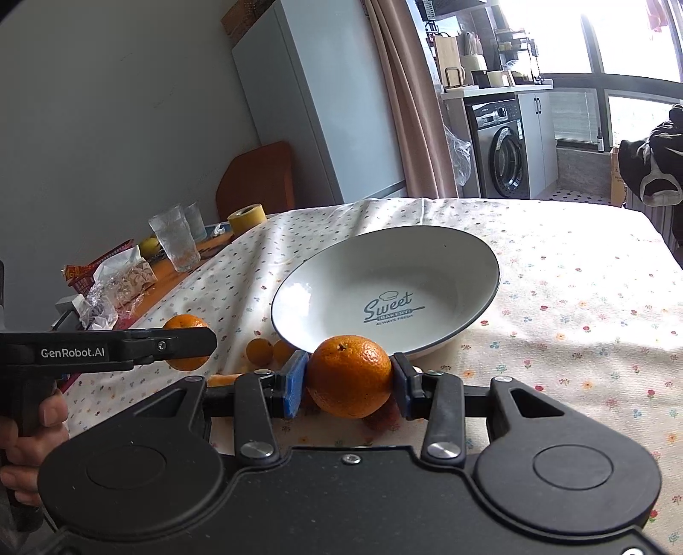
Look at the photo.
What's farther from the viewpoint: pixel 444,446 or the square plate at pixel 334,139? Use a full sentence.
I don't see the square plate anywhere in the frame.
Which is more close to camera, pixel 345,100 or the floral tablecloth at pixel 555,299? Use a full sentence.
From the camera's viewpoint, the closer of pixel 345,100 and the floral tablecloth at pixel 555,299 is the floral tablecloth at pixel 555,299.
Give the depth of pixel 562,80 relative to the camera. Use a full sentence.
Relative to the camera, pixel 562,80 sits at a depth of 68.6 inches.
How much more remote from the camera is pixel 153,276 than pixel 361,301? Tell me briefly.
The range offset of pixel 153,276 beyond pixel 361,301 is 10.0 inches.
